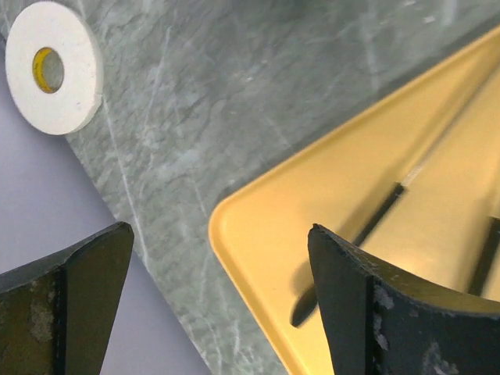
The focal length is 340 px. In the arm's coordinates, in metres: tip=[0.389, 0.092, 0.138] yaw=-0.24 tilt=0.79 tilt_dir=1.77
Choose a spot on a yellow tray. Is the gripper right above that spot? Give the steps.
Yellow tray: pixel (319, 189)
Spot straight below the gripper: (287, 185)
Offset right in the image ≈ 0.024 m
Offset up in the image ≈ 0.000 m
Image right, in the arm's axes = (cos(yaw), sin(yaw)) = (cos(-0.24), sin(-0.24)) = (0.971, -0.238)
Image up, in the arm's axes = (-sin(yaw), cos(yaw)) = (0.238, 0.971)
Move = offset right × image right + offset up × image up = 0.024 × (0.971, -0.238) + 0.000 × (0.238, 0.971) = (0.023, -0.006) m
Goal = tip + move = (0.389, 0.092) + (0.023, -0.006) = (0.412, 0.086) m
Distance to move = √(0.023² + (-0.006)²) = 0.024 m
Lined up (within 0.02 m)? 0.024 ≥ 0.02, so no
